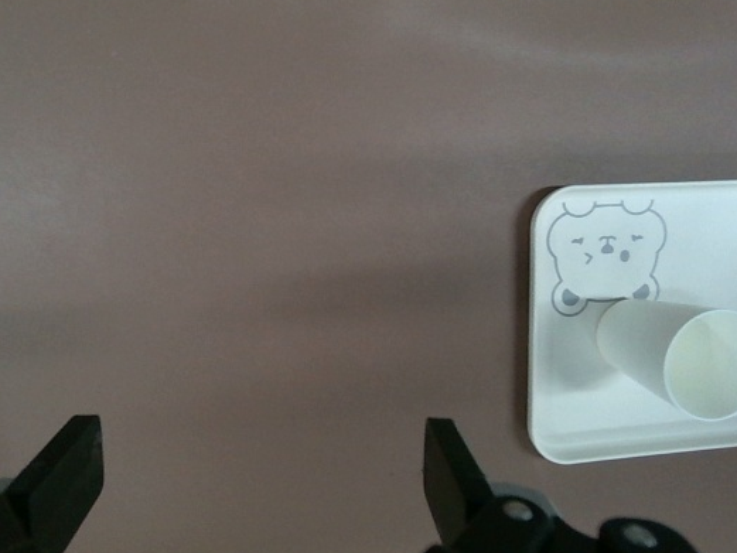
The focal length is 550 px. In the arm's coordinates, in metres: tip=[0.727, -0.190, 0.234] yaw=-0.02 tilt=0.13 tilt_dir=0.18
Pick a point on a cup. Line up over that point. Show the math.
Cup: at (696, 378)
Going straight down, the gripper lands at: (241, 305)
Offset right in the image ≈ 0.315 m
Offset up in the image ≈ -0.055 m
Image right, in the arm's axes = (cos(yaw), sin(yaw)) = (cos(-0.02), sin(-0.02)) = (1.000, -0.020)
Image up, in the arm's axes = (-sin(yaw), cos(yaw)) = (0.020, 1.000)
Move = offset right × image right + offset up × image up = 0.315 × (1.000, -0.020) + (-0.055) × (0.020, 1.000) = (0.314, -0.061) m
New position = tip + move = (0.727, -0.190) + (0.314, -0.061) = (1.041, -0.251) m
Length of the move = √(0.314² + (-0.061)²) = 0.320 m
Lined up to begin with (within 0.02 m)? 0.320 ≥ 0.02, so no
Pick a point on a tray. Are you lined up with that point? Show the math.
Tray: at (647, 241)
Going straight down, the gripper lands at: (241, 305)
Offset right in the image ≈ 0.322 m
Offset up in the image ≈ 0.038 m
Image right, in the arm's axes = (cos(yaw), sin(yaw)) = (cos(-0.02), sin(-0.02)) = (1.000, -0.020)
Image up, in the arm's axes = (-sin(yaw), cos(yaw)) = (0.020, 1.000)
Move = offset right × image right + offset up × image up = 0.322 × (1.000, -0.020) + 0.038 × (0.020, 1.000) = (0.323, 0.032) m
New position = tip + move = (0.727, -0.190) + (0.323, 0.032) = (1.050, -0.158) m
Length of the move = √(0.323² + 0.032²) = 0.325 m
Lined up (within 0.02 m)? 0.325 ≥ 0.02, so no
